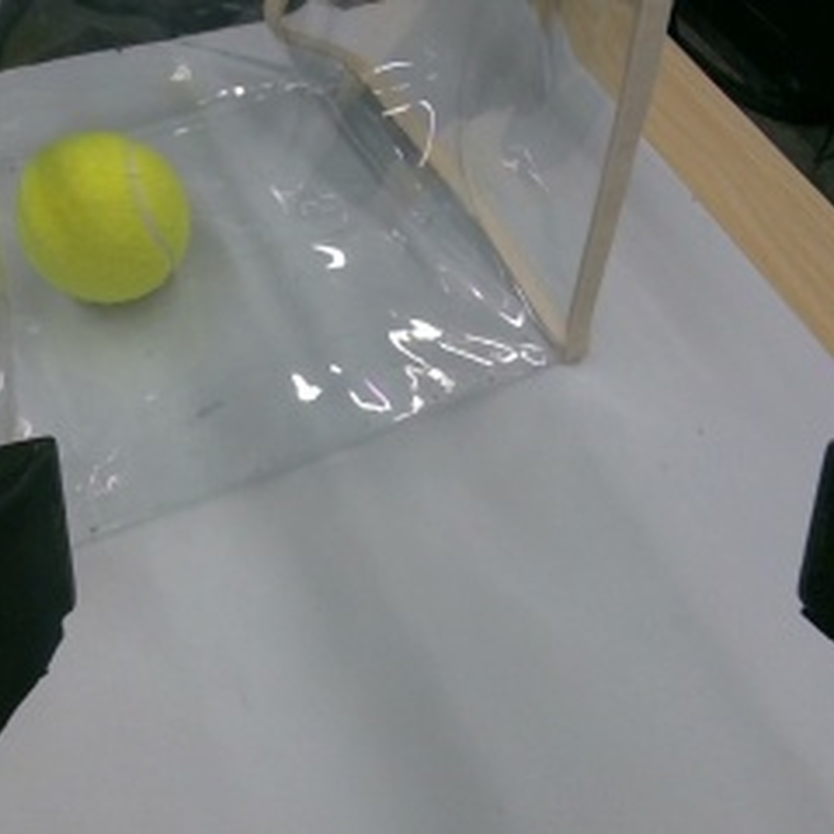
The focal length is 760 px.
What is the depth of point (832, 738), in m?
0.265
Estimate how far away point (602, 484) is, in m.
0.305
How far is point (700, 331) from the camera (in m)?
0.349
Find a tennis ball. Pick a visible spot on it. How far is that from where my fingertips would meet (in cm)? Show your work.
Where the fingertips would meet: at (430, 459), depth ~ 11.2 cm
Tennis ball: at (102, 199), depth ~ 28.3 cm
Ahead = object depth - fingertip depth = 28.3 - 11.2 = 17.1 cm
Right of the fingertips ~ -10.9 cm
Down from the fingertips ~ -8.8 cm
Distance = sqrt(ahead**2 + right**2 + down**2) = sqrt(17.1**2 + (-10.9)**2 + (-8.8)**2) = 22.1 cm
